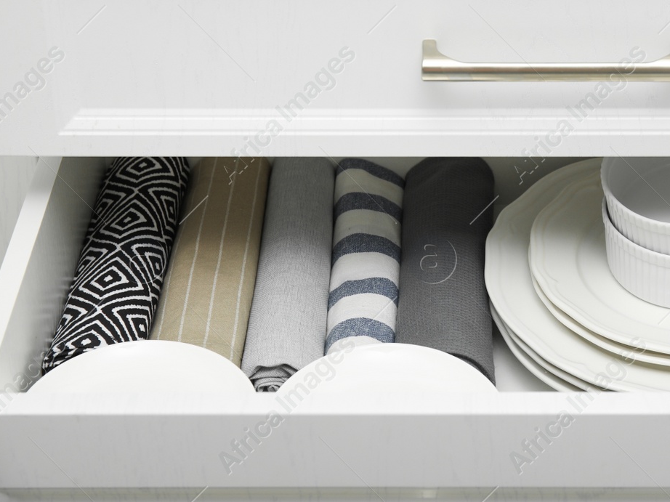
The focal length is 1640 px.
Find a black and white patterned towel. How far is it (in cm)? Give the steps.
Position in the image: (122, 258)
Edges: (48, 370), (164, 158)
Span in pixels = √((164 − 48)² + (370 − 158)²) = 242 px
Physical span ≈ 16.4 cm
Distance = focal length × physical span / span in pixels = 1640 × 16.4 / 242 = 111.1 cm
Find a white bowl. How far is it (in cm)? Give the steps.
Position in the image: (145, 371)
Edges: (29, 389), (240, 371)
Span in pixels = √((240 − 29)² + (389 − 371)²) = 212 px
Physical span ≈ 13.1 cm
Distance = focal length × physical span / span in pixels = 1640 × 13.1 / 212 = 101.3 cm
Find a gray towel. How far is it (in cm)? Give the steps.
Position in the image: (292, 272)
Edges: (273, 391), (308, 158)
Span in pixels = √((308 − 273)² + (391 − 158)²) = 236 px
Physical span ≈ 16.2 cm
Distance = focal length × physical span / span in pixels = 1640 × 16.2 / 236 = 112.6 cm
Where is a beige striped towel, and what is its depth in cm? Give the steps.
Position in the image: (215, 258)
Edges: (197, 344), (236, 158)
Span in pixels = √((236 − 197)² + (344 − 158)²) = 190 px
Physical span ≈ 13.1 cm
Distance = focal length × physical span / span in pixels = 1640 × 13.1 / 190 = 113.1 cm
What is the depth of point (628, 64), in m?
0.996
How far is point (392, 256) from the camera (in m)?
1.171
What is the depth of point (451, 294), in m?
1.115
